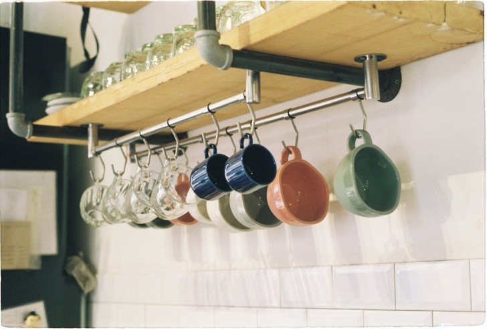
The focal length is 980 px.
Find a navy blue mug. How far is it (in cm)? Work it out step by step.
Position in the image: (250, 167)
Edges: (237, 191), (262, 146)
Size in the image = √((262 - 237)² + (191 - 146)²) = 51 px
Real size ≈ 7.2 cm
Distance from the camera = focal length × real size / size in the image = 980 × 7.2 / 51 = 138.4 cm
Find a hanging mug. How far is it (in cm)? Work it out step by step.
Position in the image: (366, 179)
Edges: (355, 130), (376, 216)
Size in the image = √((376 - 355)² + (216 - 130)²) = 89 px
Real size ≈ 12.4 cm
Distance from the camera = focal length × real size / size in the image = 980 × 12.4 / 89 = 136.5 cm
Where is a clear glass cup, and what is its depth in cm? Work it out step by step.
Position in the image: (172, 192)
Edges: (167, 218), (178, 163)
Size in the image = √((178 - 167)² + (218 - 163)²) = 56 px
Real size ≈ 9.0 cm
Distance from the camera = focal length × real size / size in the image = 980 × 9.0 / 56 = 157.5 cm
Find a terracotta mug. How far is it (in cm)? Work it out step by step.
Position in the image: (298, 191)
Edges: (287, 146), (306, 224)
Size in the image = √((306 - 287)² + (224 - 146)²) = 80 px
Real size ≈ 11.8 cm
Distance from the camera = focal length × real size / size in the image = 980 × 11.8 / 80 = 144.6 cm
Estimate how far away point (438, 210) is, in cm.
135.2
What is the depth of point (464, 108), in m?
1.328
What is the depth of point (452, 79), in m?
1.344
